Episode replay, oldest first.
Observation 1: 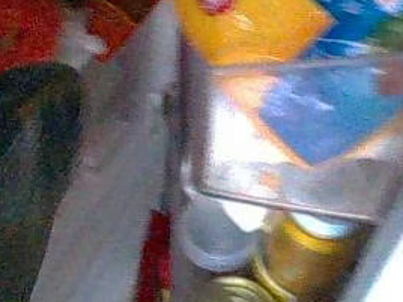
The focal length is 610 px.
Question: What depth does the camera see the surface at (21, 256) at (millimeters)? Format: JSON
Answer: {"answer_mm": 81}

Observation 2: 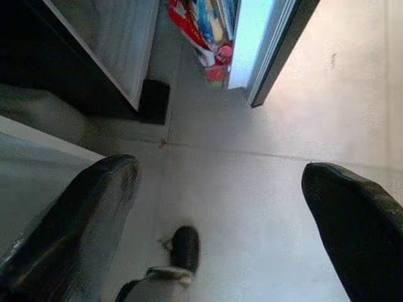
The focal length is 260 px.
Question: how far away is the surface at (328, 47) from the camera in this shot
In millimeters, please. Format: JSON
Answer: {"answer_mm": 703}

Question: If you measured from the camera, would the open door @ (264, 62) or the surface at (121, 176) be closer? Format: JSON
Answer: {"answer": "surface at (121, 176)"}

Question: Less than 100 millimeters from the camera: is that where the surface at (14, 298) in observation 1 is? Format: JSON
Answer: {"answer": true}

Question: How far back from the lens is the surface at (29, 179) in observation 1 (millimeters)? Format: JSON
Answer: {"answer_mm": 80}

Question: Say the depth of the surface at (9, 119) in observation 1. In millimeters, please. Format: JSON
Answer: {"answer_mm": 77}

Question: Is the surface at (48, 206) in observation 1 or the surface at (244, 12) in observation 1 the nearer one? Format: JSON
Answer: {"answer": "surface at (48, 206) in observation 1"}

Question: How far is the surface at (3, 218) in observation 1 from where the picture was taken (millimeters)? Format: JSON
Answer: {"answer_mm": 73}

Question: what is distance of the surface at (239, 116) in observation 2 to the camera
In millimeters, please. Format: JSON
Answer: {"answer_mm": 680}

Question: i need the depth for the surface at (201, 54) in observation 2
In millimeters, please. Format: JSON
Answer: {"answer_mm": 514}

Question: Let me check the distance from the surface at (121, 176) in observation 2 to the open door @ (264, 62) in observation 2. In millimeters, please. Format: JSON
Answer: {"answer_mm": 440}

